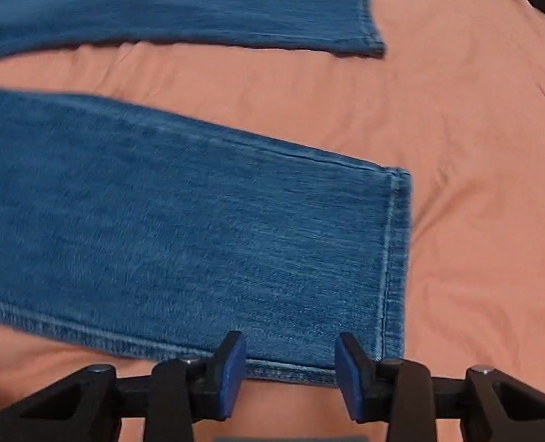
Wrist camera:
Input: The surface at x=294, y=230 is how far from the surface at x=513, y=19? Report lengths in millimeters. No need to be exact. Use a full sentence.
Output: The surface at x=513, y=19 and the surface at x=294, y=230 sit about 598mm from each other.
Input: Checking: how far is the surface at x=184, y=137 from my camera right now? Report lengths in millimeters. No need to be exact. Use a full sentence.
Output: In this image, the depth of the surface at x=184, y=137 is roughly 294mm.
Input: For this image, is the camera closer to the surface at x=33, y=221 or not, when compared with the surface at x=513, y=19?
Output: yes
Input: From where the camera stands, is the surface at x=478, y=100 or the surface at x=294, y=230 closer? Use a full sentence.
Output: Between the surface at x=478, y=100 and the surface at x=294, y=230, the lens is nearest to the surface at x=294, y=230.
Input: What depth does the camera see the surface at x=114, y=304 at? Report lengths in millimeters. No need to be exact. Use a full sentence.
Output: The distance between the camera and the surface at x=114, y=304 comes out to 220mm.
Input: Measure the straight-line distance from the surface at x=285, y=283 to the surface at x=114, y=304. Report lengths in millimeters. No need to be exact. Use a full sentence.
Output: The surface at x=285, y=283 and the surface at x=114, y=304 sit about 101mm from each other.
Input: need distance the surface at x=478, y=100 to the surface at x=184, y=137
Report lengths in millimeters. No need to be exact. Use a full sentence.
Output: From the surface at x=478, y=100 to the surface at x=184, y=137 it is 311mm.
